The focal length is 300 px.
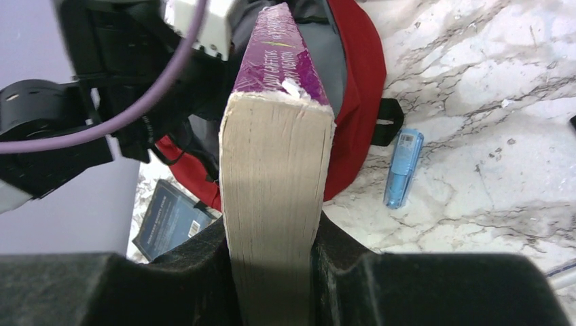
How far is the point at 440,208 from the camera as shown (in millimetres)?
290

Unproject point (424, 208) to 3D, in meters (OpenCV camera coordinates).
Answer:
(0.137, 0.045, 0.300)

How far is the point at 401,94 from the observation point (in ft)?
1.099

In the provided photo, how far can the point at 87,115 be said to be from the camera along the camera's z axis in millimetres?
228

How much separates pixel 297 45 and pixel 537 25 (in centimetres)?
27.5

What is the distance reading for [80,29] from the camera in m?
0.192

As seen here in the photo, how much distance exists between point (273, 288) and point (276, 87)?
57mm

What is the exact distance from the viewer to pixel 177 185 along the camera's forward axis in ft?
1.952

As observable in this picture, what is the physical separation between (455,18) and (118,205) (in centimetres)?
77.8

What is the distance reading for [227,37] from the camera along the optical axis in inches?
11.35

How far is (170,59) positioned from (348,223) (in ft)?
0.833

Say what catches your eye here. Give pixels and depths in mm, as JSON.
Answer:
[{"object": "bag", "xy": [356, 81], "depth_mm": 320}, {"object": "blue tube", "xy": [403, 168], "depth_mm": 307}, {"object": "book", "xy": [275, 156], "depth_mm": 67}]

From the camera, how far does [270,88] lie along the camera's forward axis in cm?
6.8

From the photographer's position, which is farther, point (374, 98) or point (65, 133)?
point (374, 98)

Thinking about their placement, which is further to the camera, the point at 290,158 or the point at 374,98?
the point at 374,98

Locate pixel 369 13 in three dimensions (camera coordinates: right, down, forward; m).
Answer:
(0.104, -0.196, 0.378)

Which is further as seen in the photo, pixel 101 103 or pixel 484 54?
pixel 484 54

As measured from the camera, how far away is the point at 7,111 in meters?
0.203
